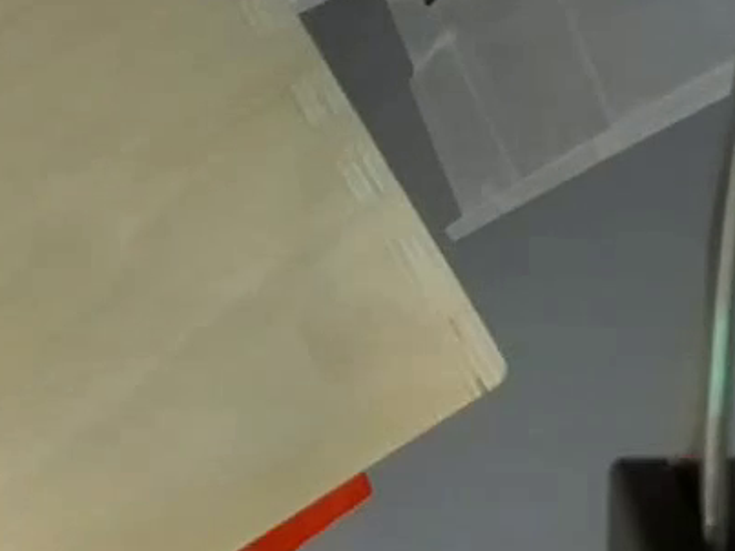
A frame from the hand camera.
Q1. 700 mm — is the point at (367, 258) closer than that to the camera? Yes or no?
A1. yes

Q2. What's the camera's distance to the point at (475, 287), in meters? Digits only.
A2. 0.580

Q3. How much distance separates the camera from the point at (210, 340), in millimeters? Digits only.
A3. 268

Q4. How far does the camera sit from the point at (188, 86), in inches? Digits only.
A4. 10.6

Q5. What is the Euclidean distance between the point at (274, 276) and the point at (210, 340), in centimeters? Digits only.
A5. 1.8

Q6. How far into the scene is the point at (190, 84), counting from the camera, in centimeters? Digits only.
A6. 27.0

